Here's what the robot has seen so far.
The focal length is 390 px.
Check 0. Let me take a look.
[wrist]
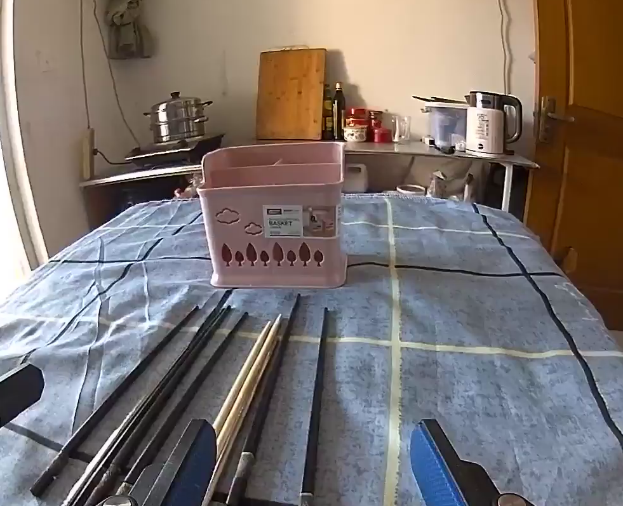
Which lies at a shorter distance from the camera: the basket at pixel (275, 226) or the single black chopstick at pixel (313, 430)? the single black chopstick
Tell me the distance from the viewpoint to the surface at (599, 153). 123.0 centimetres
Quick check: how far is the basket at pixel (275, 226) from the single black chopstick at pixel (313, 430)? 21.8 centimetres
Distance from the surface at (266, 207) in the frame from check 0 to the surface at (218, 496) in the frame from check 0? 27.0 centimetres
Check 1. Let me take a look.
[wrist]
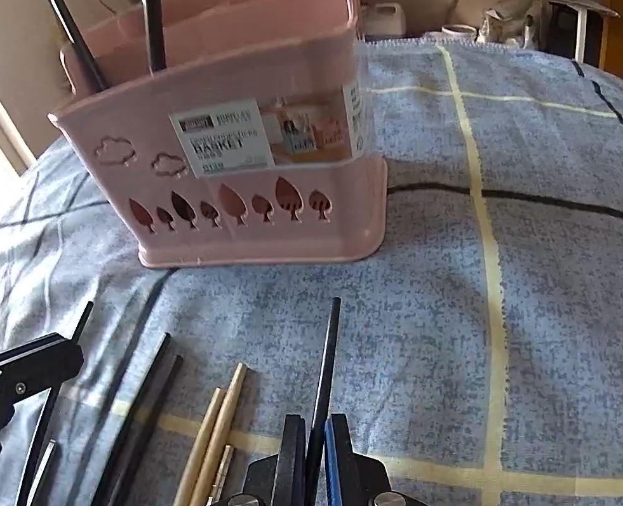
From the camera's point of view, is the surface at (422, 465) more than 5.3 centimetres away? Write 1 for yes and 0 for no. 1
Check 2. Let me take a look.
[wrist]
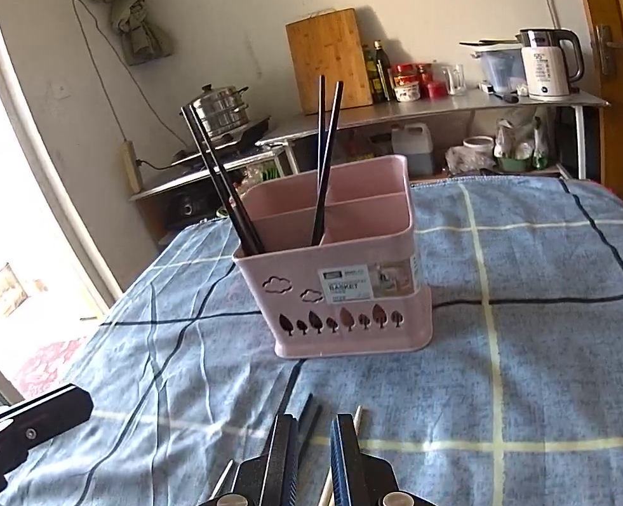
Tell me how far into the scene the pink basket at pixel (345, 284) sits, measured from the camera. 30.4 centimetres
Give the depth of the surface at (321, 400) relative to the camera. 29.4 centimetres
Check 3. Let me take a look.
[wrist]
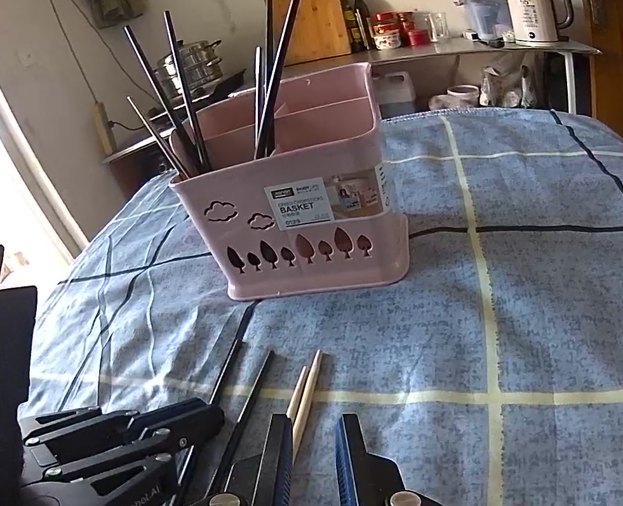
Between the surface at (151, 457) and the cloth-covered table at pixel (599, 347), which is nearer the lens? the surface at (151, 457)
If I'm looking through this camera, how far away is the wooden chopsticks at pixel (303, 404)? 20.6 centimetres
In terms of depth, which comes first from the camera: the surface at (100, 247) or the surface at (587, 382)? the surface at (587, 382)
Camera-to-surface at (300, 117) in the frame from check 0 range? 170.2 centimetres
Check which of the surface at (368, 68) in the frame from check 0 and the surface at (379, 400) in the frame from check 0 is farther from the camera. the surface at (368, 68) in the frame from check 0
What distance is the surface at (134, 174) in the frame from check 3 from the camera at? 161.4 centimetres
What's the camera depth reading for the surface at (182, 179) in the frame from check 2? 146.9 centimetres
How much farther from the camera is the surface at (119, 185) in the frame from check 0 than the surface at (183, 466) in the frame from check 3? 147.7 centimetres
